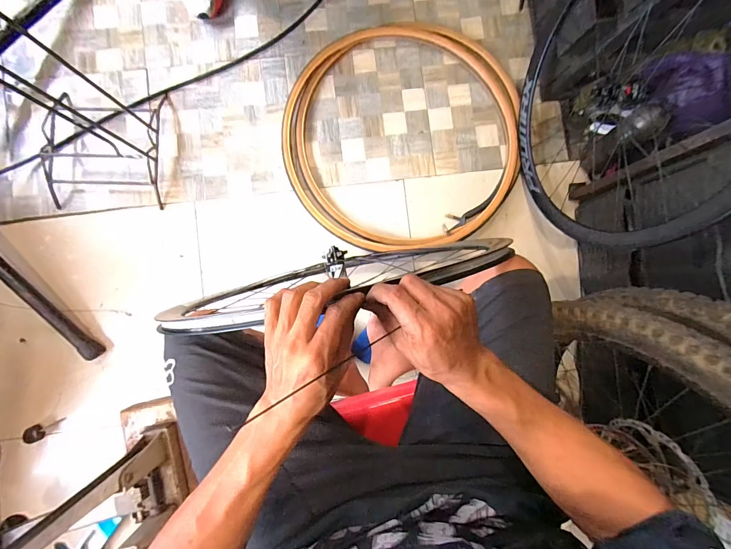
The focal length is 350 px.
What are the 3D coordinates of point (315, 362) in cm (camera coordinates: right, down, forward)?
(-4.4, 7.8, 30.5)

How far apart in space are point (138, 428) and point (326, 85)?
1.062m

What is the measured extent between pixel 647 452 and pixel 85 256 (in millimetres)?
1378

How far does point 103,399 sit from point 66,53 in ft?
3.181

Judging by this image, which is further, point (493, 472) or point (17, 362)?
point (17, 362)

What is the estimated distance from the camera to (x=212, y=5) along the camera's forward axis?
96.8 cm

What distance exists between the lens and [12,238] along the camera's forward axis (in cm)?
93.0

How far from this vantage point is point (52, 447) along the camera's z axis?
3.092 ft

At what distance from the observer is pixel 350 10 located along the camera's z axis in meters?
1.011

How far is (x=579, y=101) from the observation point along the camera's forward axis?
3.273 ft

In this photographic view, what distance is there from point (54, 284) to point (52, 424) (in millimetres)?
379

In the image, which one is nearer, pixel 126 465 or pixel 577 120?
pixel 126 465

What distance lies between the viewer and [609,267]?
2.872 ft

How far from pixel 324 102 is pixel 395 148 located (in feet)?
0.798

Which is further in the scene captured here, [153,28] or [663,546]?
[153,28]

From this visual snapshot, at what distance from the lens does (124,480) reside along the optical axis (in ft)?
2.366

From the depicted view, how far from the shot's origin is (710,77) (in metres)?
0.693

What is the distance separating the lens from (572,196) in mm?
1051

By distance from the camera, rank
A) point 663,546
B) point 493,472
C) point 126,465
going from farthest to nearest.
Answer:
1. point 126,465
2. point 493,472
3. point 663,546

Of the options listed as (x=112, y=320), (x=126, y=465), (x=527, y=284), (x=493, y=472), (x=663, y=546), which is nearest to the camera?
(x=663, y=546)

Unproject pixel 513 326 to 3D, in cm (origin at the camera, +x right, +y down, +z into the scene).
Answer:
(20.5, 7.2, 48.0)

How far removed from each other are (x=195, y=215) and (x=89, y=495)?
2.175 ft

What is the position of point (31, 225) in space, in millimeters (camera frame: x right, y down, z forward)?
(-914, -134, 951)
